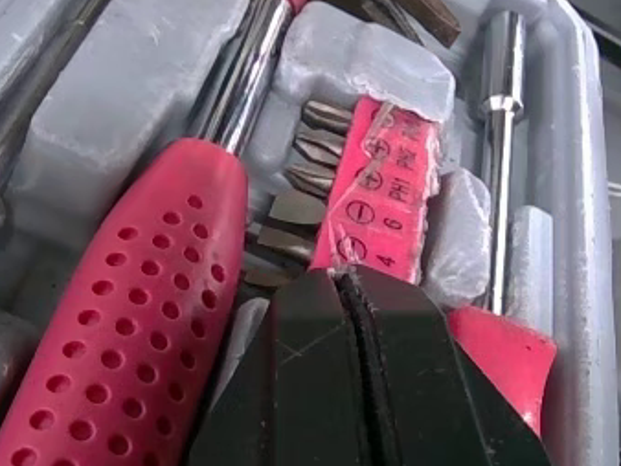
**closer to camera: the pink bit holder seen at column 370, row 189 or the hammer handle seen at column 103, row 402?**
hammer handle

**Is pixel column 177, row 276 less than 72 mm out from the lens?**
No

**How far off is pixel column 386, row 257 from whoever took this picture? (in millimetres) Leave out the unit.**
119

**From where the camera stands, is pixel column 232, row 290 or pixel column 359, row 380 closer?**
pixel column 359, row 380

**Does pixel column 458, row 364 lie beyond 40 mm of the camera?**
Yes

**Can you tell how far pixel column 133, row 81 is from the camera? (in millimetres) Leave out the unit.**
113

